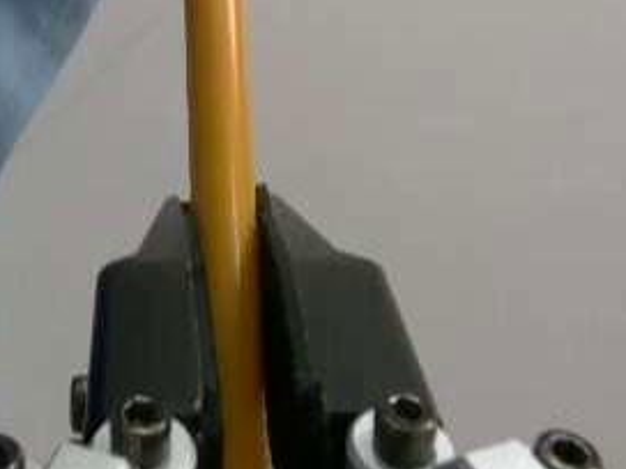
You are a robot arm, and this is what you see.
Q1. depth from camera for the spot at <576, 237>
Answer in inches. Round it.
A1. About 29 inches.

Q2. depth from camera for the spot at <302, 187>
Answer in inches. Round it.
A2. About 26 inches.

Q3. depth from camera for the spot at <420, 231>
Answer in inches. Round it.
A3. About 27 inches.

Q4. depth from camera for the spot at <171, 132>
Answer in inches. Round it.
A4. About 26 inches.

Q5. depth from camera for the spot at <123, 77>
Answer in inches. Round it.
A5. About 26 inches.

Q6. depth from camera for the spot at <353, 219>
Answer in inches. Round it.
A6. About 27 inches.

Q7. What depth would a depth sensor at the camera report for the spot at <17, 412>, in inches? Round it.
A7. Around 23 inches.

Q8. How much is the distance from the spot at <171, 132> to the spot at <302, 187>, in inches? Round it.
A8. Roughly 5 inches.

